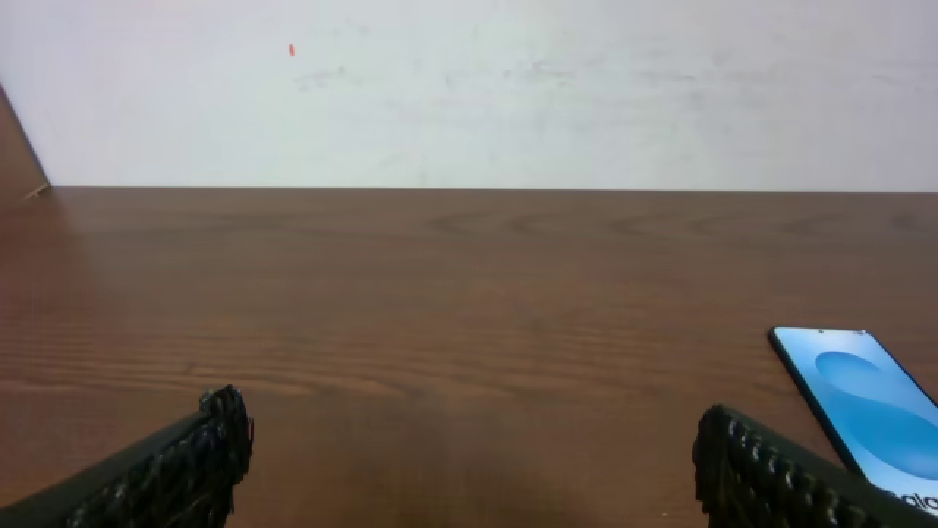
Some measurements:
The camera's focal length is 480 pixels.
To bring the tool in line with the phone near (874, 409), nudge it right.
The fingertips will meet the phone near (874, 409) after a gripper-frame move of 10.1 inches to the right, 5.6 inches down and 6.2 inches forward.
